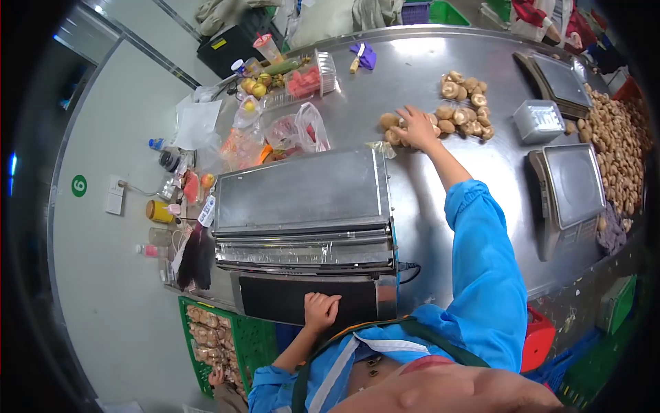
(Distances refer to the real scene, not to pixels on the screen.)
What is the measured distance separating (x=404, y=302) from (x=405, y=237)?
18.3 cm

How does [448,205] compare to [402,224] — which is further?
[402,224]

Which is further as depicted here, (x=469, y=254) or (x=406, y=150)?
(x=406, y=150)

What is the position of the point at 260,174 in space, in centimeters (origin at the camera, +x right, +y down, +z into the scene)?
(-20.2, -6.6, 52.9)

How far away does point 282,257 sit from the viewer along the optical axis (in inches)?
18.26

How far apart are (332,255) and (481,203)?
311 millimetres

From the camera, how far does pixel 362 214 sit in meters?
0.43

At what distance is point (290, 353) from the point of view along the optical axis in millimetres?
382

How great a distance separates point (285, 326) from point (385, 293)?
2.358 ft

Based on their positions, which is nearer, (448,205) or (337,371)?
(337,371)

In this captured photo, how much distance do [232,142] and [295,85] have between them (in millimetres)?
340

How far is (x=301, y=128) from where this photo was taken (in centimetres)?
52.7

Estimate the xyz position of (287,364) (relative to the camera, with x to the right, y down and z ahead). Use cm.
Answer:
(-11.2, 36.8, 36.0)

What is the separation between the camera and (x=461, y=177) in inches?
15.59

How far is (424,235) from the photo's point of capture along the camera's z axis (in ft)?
1.84

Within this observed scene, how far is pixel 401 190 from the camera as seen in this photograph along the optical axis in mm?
594

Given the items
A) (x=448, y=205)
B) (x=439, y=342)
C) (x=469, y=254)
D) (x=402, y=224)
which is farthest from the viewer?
(x=402, y=224)

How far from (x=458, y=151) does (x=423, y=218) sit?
0.24 m

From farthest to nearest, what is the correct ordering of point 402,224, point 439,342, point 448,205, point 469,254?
point 402,224
point 448,205
point 469,254
point 439,342

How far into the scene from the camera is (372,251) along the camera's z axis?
1.393 feet

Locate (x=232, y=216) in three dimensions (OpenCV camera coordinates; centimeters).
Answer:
(-28.7, 4.4, 53.0)

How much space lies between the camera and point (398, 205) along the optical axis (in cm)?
58.7

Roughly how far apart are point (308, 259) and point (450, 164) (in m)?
0.37
